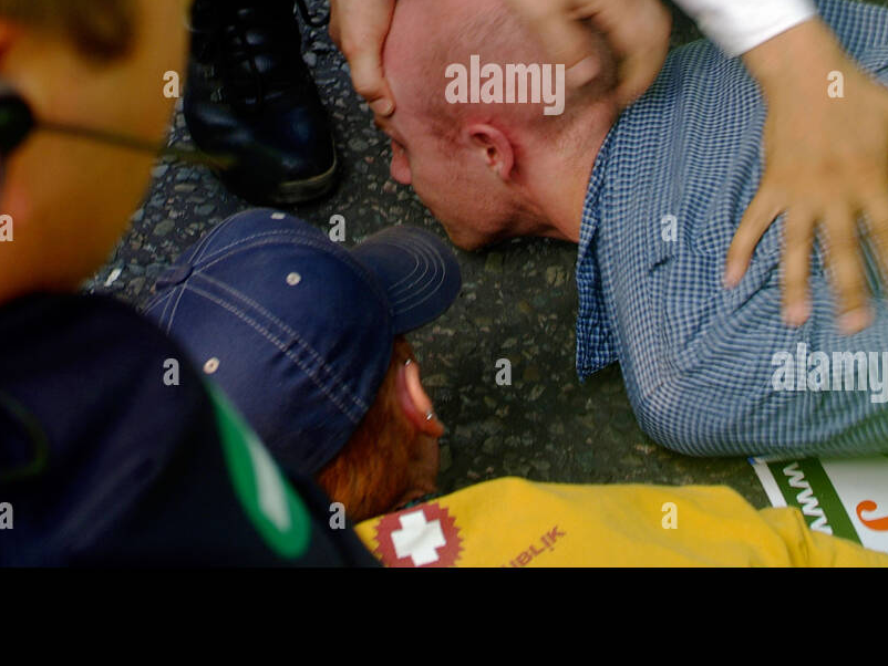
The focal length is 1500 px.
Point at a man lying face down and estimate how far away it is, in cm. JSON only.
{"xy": [692, 211], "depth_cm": 132.7}
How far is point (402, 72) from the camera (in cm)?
146.0
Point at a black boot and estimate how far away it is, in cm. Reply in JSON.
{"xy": [255, 68], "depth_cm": 157.3}
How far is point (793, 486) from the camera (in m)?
1.313
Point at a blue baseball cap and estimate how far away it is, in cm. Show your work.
Position in the image: (301, 322)
Opposite edges: (174, 340), (460, 291)
Size in the image = √((460 - 174)² + (340 - 291)²) = 290 px
Physical size ≈ 22.9 cm
Distance from the camera = focal length · physical size / size in the image = 1500 · 22.9 / 290 = 118.4 cm
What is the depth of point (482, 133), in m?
1.415
